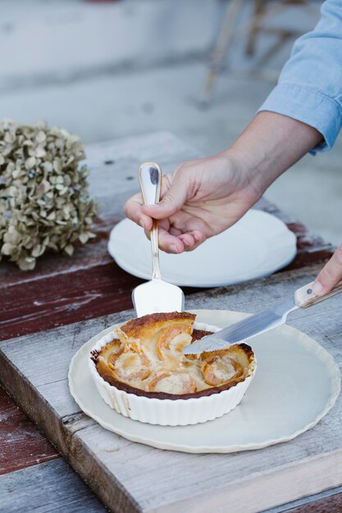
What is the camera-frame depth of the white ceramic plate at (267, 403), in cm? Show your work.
Opposite edges: (68, 381), (340, 381)
Real size across the view ≈ 23.0 cm
Apparent size = 340 - 68 = 272 px
Focal length ≈ 1280 px
Distance from the camera = focal length * real size / apparent size = 1280 * 23.0 / 272 = 108.2 cm
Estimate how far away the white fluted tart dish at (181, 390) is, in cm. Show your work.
Opposite edges: (89, 366), (256, 367)
Real size across the view ≈ 14.1 cm
Apparent size = sqrt((256 - 89)^2 + (367 - 366)^2) = 167 px
Distance from the camera = focal length * real size / apparent size = 1280 * 14.1 / 167 = 108.1 cm
